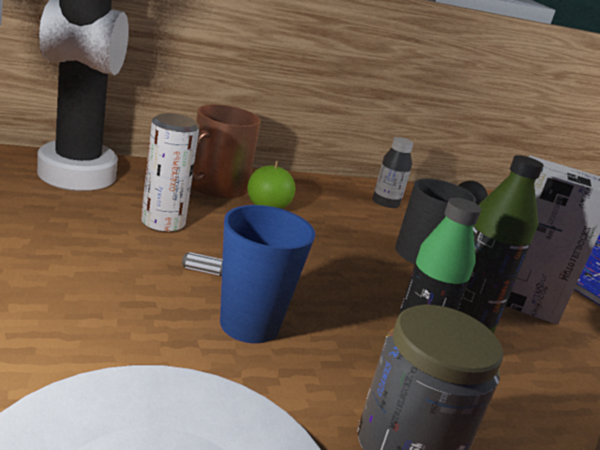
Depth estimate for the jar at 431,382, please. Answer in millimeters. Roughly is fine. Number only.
460
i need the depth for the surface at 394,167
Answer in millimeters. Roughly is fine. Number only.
965
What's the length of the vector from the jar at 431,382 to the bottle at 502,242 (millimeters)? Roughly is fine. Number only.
246
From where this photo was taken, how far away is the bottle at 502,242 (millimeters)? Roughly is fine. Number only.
659
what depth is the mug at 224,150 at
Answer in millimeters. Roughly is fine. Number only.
869
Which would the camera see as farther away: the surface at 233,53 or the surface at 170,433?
surface at 233,53
